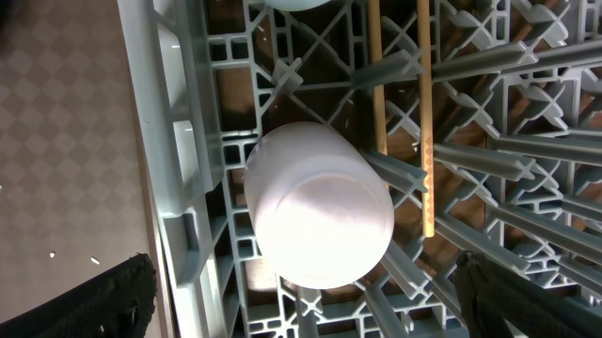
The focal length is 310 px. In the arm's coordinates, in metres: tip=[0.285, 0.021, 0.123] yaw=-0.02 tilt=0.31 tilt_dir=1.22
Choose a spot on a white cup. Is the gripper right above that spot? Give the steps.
White cup: pixel (318, 198)
Where the gripper would land: (291, 248)
Offset right in the picture ≈ 0.010 m
Offset up in the picture ≈ 0.020 m
Picture right, in the arm's axes = (cos(yaw), sin(yaw)) = (cos(-0.02), sin(-0.02)) = (1.000, -0.020)
Picture up, in the arm's axes = (-sin(yaw), cos(yaw)) = (0.020, 1.000)
Move = offset right × picture right + offset up × picture up = 0.010 × (1.000, -0.020) + 0.020 × (0.020, 1.000) = (0.010, 0.020) m
Goal = tip + move = (0.285, 0.021) + (0.010, 0.020) = (0.295, 0.041) m
Length of the move = √(0.010² + 0.020²) = 0.022 m
Lined up (within 0.02 m)? 0.022 ≥ 0.02, so no
